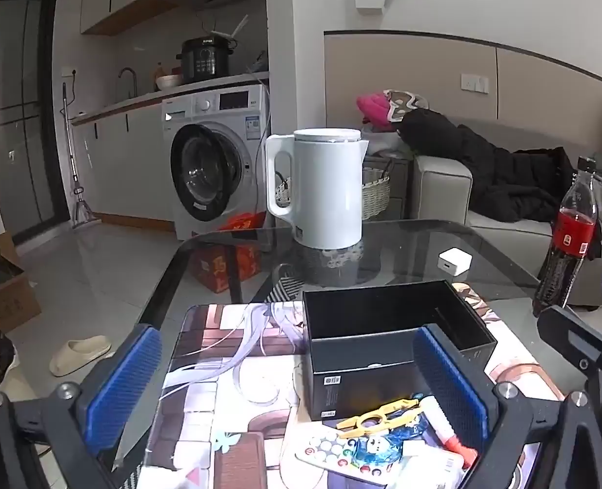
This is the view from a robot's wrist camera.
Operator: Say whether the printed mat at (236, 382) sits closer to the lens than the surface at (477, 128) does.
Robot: yes
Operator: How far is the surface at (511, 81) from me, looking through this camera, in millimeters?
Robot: approx. 1209 mm
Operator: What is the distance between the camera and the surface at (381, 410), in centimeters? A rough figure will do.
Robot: approx. 24 cm
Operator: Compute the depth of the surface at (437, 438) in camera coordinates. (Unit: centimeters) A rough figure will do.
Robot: approx. 21 cm
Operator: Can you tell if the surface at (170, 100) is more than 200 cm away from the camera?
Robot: no
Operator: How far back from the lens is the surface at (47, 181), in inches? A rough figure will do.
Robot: approx. 66 in
